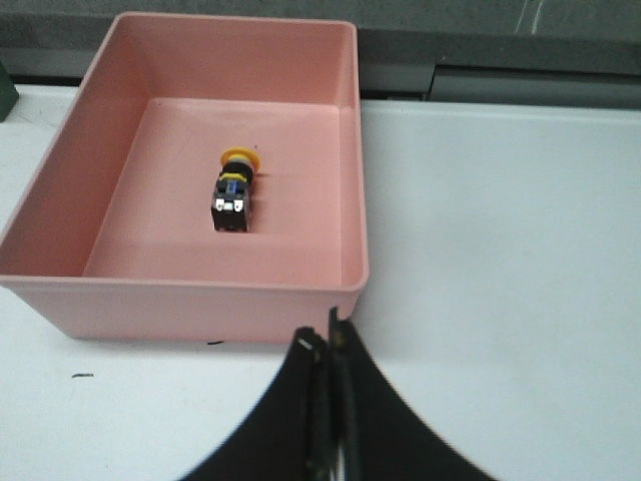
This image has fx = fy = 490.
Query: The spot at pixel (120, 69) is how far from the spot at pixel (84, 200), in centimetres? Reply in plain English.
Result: I get 14.9 cm.
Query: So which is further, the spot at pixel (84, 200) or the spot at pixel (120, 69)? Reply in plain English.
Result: The more distant is the spot at pixel (120, 69).
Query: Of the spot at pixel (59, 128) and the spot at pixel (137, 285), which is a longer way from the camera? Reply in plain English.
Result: The spot at pixel (59, 128) sits farther back.
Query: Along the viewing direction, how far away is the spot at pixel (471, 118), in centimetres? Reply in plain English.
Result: The camera is 57.5 cm from the spot at pixel (471, 118).
